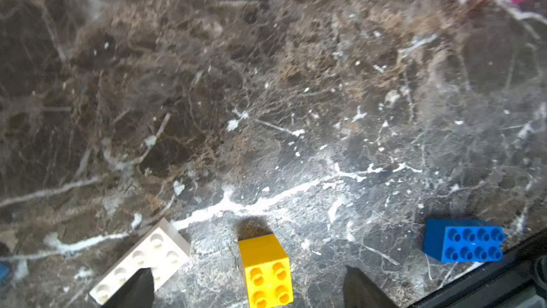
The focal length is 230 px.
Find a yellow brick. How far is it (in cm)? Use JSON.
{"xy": [265, 271], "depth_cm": 15.6}
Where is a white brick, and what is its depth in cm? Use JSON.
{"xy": [151, 255], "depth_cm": 16.1}
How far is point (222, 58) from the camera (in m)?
0.177
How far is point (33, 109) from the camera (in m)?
0.158
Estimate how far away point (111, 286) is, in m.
0.158
